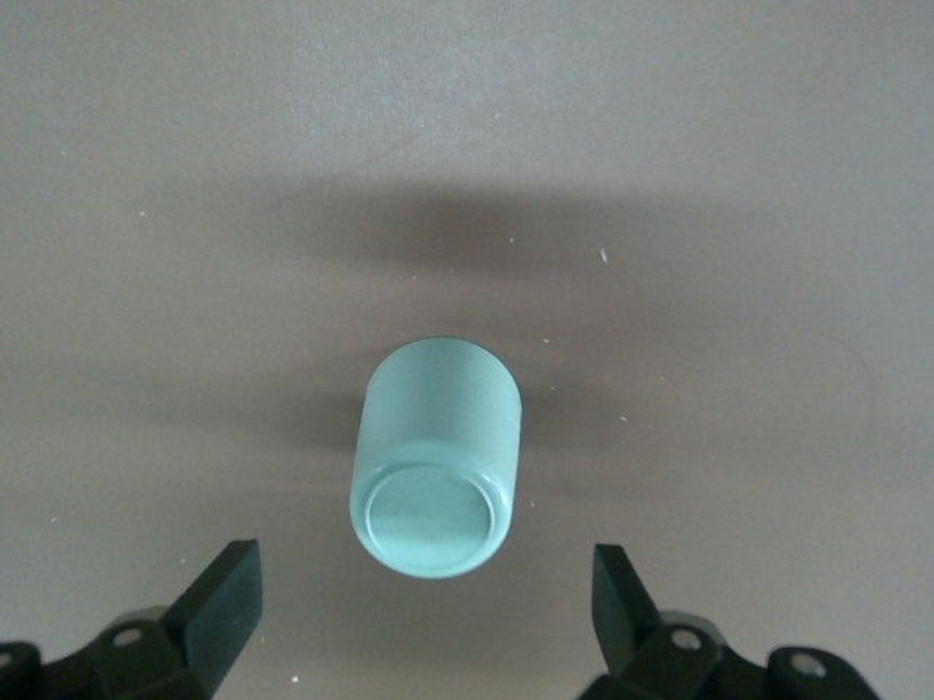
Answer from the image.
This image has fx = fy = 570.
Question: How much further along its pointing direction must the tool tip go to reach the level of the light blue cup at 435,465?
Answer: 2.2 cm

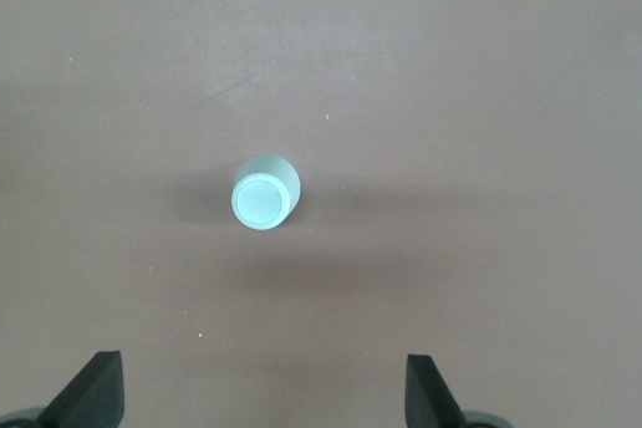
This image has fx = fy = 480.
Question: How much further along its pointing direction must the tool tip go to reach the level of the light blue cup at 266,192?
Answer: 30.1 cm

